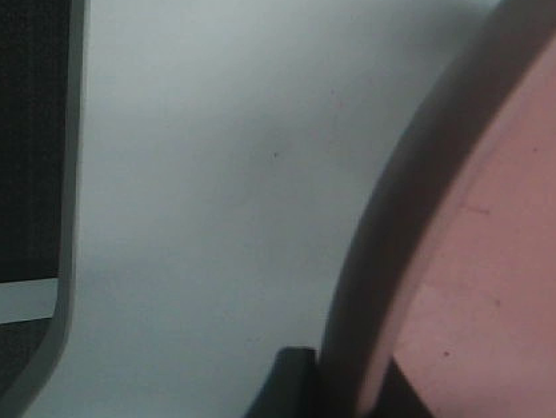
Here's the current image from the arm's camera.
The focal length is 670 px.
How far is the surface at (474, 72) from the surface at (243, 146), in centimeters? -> It comes to 14.0 centimeters.
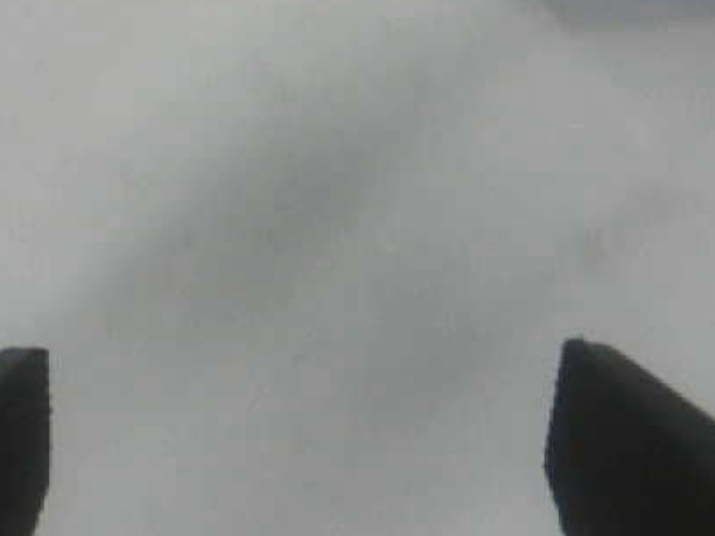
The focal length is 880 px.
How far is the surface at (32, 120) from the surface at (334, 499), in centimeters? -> It comes to 16.7 centimeters.
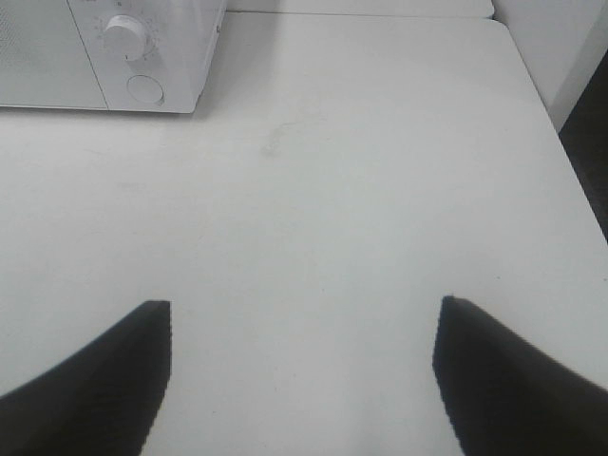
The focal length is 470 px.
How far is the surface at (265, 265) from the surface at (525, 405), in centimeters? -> It comes to 33.6 centimeters.
